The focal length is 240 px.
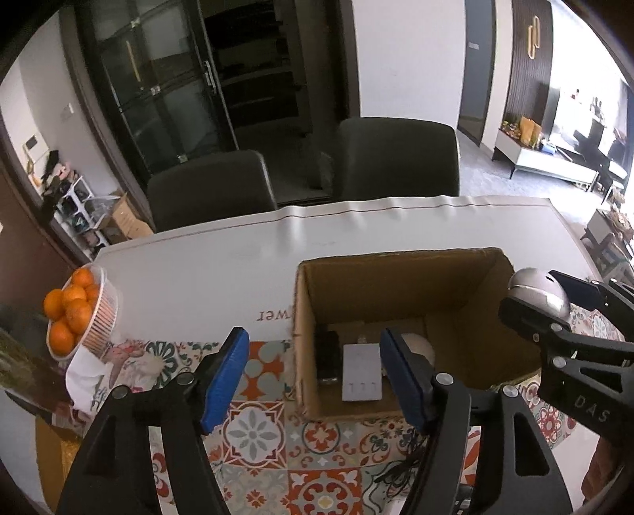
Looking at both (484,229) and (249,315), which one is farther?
(484,229)

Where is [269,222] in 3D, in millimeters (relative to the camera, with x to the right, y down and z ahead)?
(-96, -101, 510)

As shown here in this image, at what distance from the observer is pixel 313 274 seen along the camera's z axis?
252mm

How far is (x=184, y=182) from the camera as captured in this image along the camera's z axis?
21.02 inches

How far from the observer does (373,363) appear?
11.03 inches

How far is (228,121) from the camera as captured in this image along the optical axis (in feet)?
3.702

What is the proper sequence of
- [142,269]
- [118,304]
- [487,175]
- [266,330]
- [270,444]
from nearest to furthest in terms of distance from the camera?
[270,444], [266,330], [118,304], [142,269], [487,175]

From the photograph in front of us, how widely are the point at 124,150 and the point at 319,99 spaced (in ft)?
4.279

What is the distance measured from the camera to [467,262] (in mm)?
236

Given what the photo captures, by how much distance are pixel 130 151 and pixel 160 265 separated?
131.4 cm

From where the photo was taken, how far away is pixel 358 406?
27.4 centimetres

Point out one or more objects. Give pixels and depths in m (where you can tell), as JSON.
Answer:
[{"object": "mouse", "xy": [539, 295]}, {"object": "patterned mat", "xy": [258, 432], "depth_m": 0.271}, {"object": "open cardboard box", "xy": [396, 285], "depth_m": 0.269}]

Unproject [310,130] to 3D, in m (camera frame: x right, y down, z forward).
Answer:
(-0.027, -0.876, 1.366)

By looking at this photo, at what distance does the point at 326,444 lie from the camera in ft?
0.835

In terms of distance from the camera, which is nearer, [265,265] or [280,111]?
[265,265]

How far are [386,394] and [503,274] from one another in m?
0.208

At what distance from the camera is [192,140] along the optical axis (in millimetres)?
1210

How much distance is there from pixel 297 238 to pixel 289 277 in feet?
0.306
